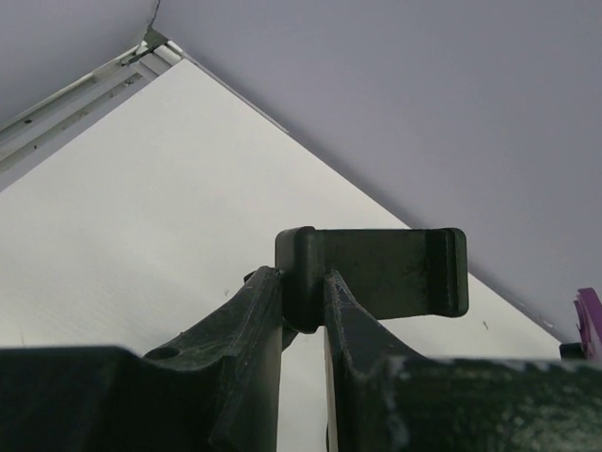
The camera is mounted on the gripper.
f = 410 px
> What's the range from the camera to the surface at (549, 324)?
~0.623 m
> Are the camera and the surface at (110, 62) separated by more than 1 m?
No
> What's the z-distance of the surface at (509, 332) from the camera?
~0.568 m
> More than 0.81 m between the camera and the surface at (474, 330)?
No
